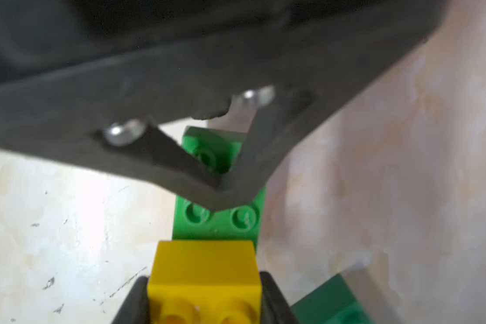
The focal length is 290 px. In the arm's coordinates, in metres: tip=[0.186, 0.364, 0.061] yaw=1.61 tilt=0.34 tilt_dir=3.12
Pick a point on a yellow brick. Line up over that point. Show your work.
Yellow brick: pixel (205, 308)
Where the gripper would land: (209, 296)
Error right in the image ≈ -0.002 m
Error up in the image ≈ 0.005 m (measured in the arm's xy plane; from this camera angle, the point appears below the landing spot)
Image right, in the arm's axes = (cos(yaw), sin(yaw)) = (cos(1.61), sin(1.61)) = (-0.039, 0.999)
Image up, in the arm's axes = (-sin(yaw), cos(yaw)) = (-0.999, -0.039)
Move = error right × image right + error up × image up = -0.002 × (-0.039, 0.999) + 0.005 × (-0.999, -0.039) = (-0.005, -0.002) m
Target = tip + move = (0.186, 0.364) + (-0.005, -0.002) = (0.181, 0.362) m
Distance to move = √((-0.005)² + (-0.002)²) = 0.005 m
Lined up already (within 0.02 m)? 0.005 < 0.02, so yes
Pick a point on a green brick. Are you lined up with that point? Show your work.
Green brick: pixel (218, 223)
Where the gripper would land: (209, 296)
Error right in the image ≈ 0.003 m
Error up in the image ≈ 0.021 m
Image right, in the arm's axes = (cos(yaw), sin(yaw)) = (cos(1.61), sin(1.61)) = (-0.039, 0.999)
Image up, in the arm's axes = (-sin(yaw), cos(yaw)) = (-0.999, -0.039)
Move = error right × image right + error up × image up = 0.003 × (-0.039, 0.999) + 0.021 × (-0.999, -0.039) = (-0.021, 0.002) m
Target = tip + move = (0.186, 0.364) + (-0.021, 0.002) = (0.165, 0.366) m
Distance to move = √((-0.021)² + 0.002²) = 0.021 m
Lined up (within 0.02 m)? 0.021 ≥ 0.02, so no
